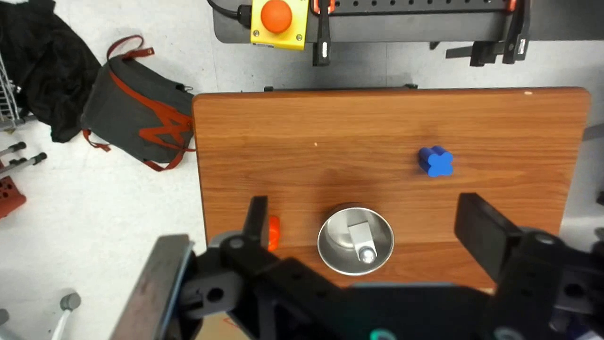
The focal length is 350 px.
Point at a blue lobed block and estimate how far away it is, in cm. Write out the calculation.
Pixel: (439, 162)
Edge pixels: (418, 161), (452, 161)
Size in pixels = 452 - 418 = 34 px
Real size ≈ 5.1 cm
Distance = focal length · real size / size in pixels = 350 · 5.1 / 34 = 52.5 cm
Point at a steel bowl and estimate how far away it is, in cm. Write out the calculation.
Pixel: (334, 250)
Edge pixels: (317, 241), (393, 241)
Size in pixels = 393 - 317 = 76 px
Real size ≈ 12.1 cm
Distance = focal length · real size / size in pixels = 350 · 12.1 / 76 = 55.7 cm
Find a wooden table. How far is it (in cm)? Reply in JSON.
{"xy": [330, 165], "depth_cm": 55.8}
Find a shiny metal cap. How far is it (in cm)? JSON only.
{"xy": [363, 238], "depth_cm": 55.3}
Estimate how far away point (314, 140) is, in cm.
54.4
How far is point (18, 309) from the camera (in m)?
1.587
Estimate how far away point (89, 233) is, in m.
1.455
